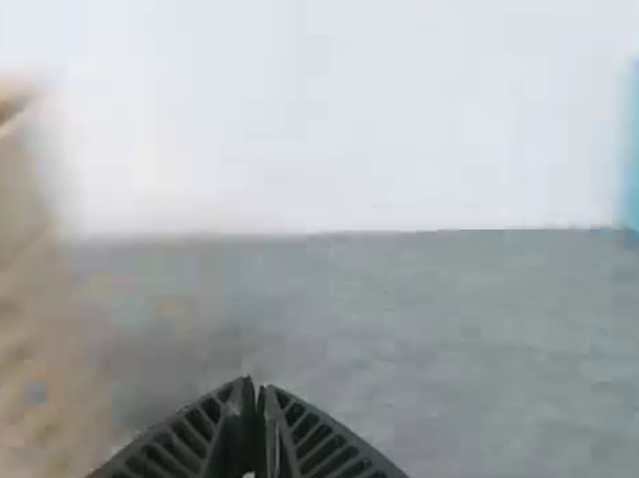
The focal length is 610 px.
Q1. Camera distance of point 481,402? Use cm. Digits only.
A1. 28.2

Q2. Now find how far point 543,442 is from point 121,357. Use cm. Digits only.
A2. 20.3

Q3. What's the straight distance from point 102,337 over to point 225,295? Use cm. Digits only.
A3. 7.2

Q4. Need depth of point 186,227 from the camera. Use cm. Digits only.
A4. 45.7

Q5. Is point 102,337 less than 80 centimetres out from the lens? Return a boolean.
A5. True

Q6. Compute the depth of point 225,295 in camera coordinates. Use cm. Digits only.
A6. 35.5

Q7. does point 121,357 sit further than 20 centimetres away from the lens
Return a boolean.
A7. True

